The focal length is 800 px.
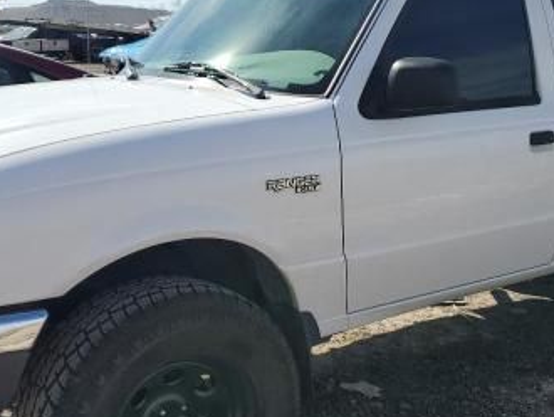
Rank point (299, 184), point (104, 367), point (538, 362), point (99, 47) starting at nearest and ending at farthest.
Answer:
1. point (104, 367)
2. point (299, 184)
3. point (538, 362)
4. point (99, 47)

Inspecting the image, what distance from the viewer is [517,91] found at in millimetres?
3558

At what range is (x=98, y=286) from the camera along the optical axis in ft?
8.70

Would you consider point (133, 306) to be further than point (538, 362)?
No

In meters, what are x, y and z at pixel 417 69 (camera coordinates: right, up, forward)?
(0.50, 0.49, 2.88)

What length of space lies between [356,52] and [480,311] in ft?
8.68

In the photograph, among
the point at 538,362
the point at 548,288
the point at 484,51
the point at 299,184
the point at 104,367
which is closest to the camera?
the point at 104,367

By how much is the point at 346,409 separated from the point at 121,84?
5.90ft

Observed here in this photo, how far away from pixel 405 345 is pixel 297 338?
1.67 metres

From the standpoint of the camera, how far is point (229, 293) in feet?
8.70

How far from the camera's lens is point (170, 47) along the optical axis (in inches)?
145

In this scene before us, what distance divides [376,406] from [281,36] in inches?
69.8

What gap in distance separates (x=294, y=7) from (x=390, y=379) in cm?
192

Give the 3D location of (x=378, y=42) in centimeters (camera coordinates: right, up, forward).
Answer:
(38, 62, 307)

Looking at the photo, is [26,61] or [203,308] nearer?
[203,308]

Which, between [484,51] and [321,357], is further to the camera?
[321,357]

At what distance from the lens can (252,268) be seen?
2.96 meters

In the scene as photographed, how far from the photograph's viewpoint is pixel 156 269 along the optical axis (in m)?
2.79

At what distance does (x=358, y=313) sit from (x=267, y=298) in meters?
0.41

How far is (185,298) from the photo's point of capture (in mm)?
2508

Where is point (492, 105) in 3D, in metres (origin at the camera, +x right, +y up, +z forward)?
(0.92, 0.44, 3.44)

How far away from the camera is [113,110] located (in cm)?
282

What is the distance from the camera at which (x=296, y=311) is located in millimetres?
2964
